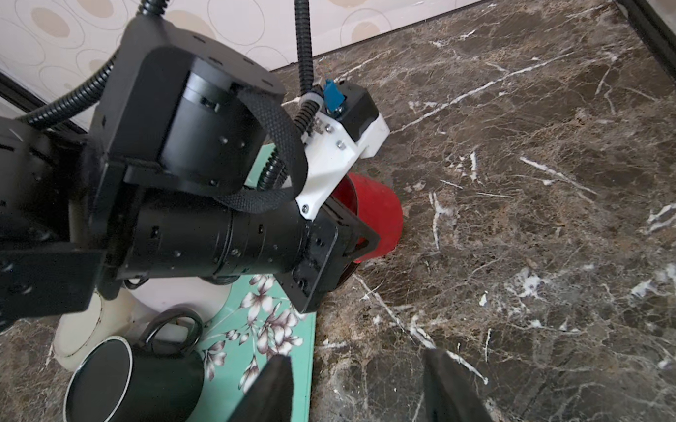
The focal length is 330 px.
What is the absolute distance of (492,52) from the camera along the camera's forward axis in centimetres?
46.4

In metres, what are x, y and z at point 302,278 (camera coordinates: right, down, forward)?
(-0.024, 0.043, 0.236)

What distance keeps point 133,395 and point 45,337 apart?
0.337m

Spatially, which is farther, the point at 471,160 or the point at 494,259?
the point at 471,160

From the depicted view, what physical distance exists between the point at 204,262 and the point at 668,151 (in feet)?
1.465

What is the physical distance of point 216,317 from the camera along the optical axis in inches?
17.62

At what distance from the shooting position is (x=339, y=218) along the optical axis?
0.235m

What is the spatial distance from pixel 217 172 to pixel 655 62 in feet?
1.670

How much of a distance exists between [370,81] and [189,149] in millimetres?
445

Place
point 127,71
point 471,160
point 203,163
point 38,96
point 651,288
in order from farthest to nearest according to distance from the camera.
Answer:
point 38,96 > point 471,160 > point 651,288 > point 203,163 > point 127,71

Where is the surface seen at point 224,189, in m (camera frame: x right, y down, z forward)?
(-0.055, -0.010, 0.164)

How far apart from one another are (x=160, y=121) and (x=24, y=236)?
60mm

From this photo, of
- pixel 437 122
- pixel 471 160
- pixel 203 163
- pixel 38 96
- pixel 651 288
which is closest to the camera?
pixel 203 163

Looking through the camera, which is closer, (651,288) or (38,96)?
(651,288)

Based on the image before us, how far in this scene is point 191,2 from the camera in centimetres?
59.1

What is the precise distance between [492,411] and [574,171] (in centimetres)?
24.7

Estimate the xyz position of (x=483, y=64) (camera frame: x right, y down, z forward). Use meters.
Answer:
(0.217, -0.204, 0.462)

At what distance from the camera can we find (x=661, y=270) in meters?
0.286

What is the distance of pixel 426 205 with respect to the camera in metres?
0.402

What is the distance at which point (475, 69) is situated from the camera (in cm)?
46.2

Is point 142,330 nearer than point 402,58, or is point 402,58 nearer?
point 142,330

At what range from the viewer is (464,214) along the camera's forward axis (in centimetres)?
37.9

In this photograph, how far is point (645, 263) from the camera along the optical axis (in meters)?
0.292
